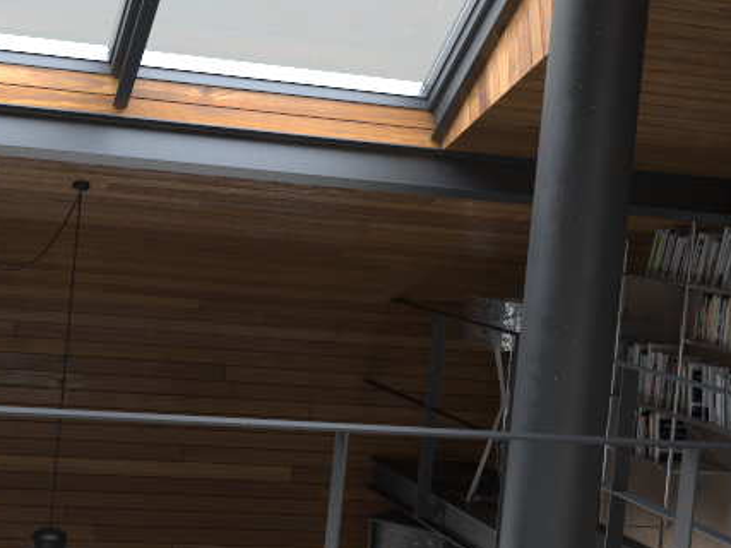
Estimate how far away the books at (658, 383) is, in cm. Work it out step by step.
Endpoints: (660, 344), (656, 406)
True span ≈ 29.0 cm
Apparent span = √((660 - 656)² + (406 - 344)²) = 62 px
Focal length ≈ 1520 px
Distance from the camera = focal length · true span / apparent span = 1520 · 29.0 / 62 = 711.0 cm
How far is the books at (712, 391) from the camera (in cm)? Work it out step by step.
Endpoints: (710, 364), (711, 422)
True span ≈ 25.4 cm
Apparent span = √((711 - 710)² + (422 - 364)²) = 58 px
Distance from the camera = focal length · true span / apparent span = 1520 · 25.4 / 58 = 665.7 cm
